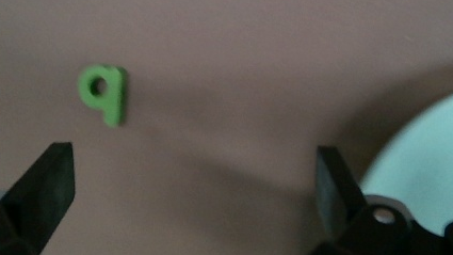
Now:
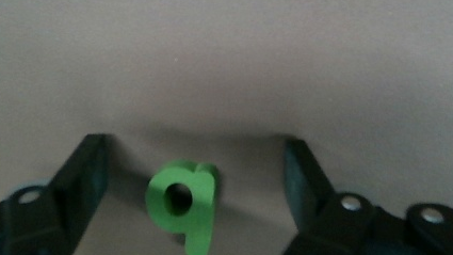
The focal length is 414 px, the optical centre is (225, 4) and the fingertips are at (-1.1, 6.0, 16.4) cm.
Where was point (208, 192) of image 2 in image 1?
[117, 82]
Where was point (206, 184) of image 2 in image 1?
[115, 77]
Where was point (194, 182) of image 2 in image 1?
[107, 75]
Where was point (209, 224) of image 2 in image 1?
[118, 103]
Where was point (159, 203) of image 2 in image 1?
[85, 87]
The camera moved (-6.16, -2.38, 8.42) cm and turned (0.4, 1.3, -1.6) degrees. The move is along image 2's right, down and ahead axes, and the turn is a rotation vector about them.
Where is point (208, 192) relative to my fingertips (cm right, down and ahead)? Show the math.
Match in image 1: (117, 82)
Lens distortion: small
Corrected for the turn = (117, 82) rotated by (-0.4, -1.3, 1.6) degrees = (105, 82)
Shift in y = 82 - 192 = -110 px
Pixels from centre = 82 - 4 = 78 px
Depth = (focal length · move down - pixels from centre · move ahead) / shift = (414 · (-2.38) - 78 · 8.42) / (-110) = (-985.32 - 656.76) / (-110) = -1642.08 / (-110) = 14.9 cm
Right of the camera = (x - centre x) · depth / focal length = (208 - 225) · 14.9 / 414 = -0.6 cm
Down from the camera = (y - centre y) · depth / focal length = (192 - 4) · 14.9 / 414 = 6.8 cm
From the fingertips = (right, down, depth) - fingertips = (-0.6, 6.8, 14.9) - (-1.1, 6.0, 16.4) = (0.5, 0.8, -1.5) cm
Would closing now pinch that exact spot? yes
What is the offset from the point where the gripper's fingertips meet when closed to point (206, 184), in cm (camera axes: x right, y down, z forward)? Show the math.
Match in image 1: (115, 77)
Lens distortion: small
Corrected for the turn = (115, 77) rotated by (-0.4, -1.3, 1.6) degrees = (103, 77)
Shift in y = 77 - 184 = -107 px
Pixels from centre = 77 - 4 = 73 px
Depth = (focal length · move down - pixels from centre · move ahead) / shift = (414 · (-2.38) - 73 · 8.42) / (-107) = (-985.32 - 614.66) / (-107) = -1599.98 / (-107) = 15.0 cm
Right of the camera = (x - centre x) · depth / focal length = (206 - 225) · 15.0 / 414 = -0.7 cm
Down from the camera = (y - centre y) · depth / focal length = (184 - 4) · 15.0 / 414 = 6.5 cm
From the fingertips = (right, down, depth) - fingertips = (-0.7, 6.5, 15.0) - (-1.1, 6.0, 16.4) = (0.4, 0.5, -1.4) cm
Would closing now pinch that exact spot? yes
